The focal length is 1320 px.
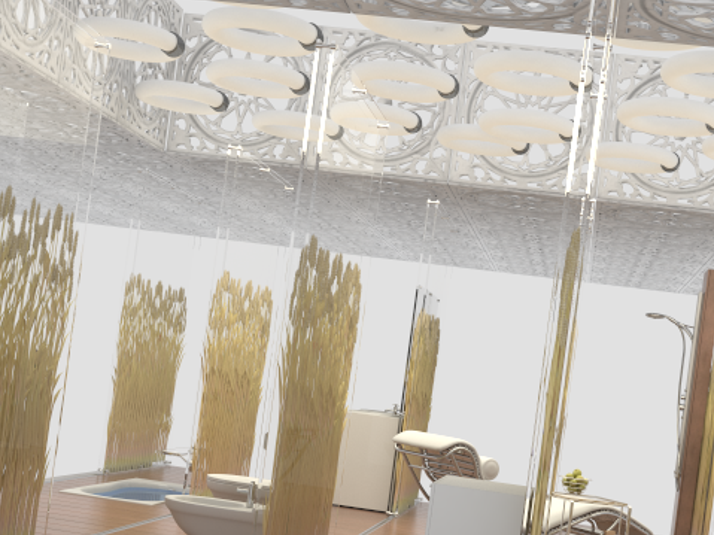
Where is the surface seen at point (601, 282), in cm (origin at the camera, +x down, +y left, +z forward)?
(20, -329, 1777)

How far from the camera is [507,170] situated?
11.1m

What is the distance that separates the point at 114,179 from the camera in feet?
45.5

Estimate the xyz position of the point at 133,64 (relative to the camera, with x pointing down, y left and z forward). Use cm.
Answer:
(-159, 176, 1063)

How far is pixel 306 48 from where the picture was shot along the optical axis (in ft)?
26.2

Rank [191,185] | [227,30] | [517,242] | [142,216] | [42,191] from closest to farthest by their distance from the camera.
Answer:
[42,191] < [227,30] < [142,216] < [191,185] < [517,242]

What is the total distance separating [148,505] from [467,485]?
4.66m

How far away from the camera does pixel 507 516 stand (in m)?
4.89

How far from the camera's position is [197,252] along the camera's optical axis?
42.6 feet

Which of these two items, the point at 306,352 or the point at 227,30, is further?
the point at 227,30

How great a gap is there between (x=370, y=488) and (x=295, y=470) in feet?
15.0

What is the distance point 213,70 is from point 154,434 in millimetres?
4335

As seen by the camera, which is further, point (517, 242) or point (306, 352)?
point (517, 242)

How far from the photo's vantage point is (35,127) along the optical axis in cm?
605

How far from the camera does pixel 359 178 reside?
7.20m

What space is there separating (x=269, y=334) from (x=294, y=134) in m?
1.69

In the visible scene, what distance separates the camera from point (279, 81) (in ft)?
29.8

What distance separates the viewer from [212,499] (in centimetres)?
685

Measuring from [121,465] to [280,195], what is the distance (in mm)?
2783

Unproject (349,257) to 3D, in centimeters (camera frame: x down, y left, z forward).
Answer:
(-5, 4, 716)

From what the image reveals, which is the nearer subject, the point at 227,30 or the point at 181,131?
the point at 227,30

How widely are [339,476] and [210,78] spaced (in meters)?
3.13

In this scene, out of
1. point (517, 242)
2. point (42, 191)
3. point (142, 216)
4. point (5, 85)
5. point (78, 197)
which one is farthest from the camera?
point (517, 242)
